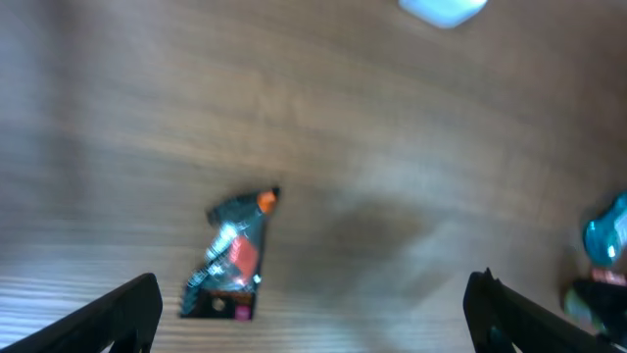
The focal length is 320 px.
distance from fingertips to the bottle @ x=445, y=14, in inches?
Answer: about 15.5 inches
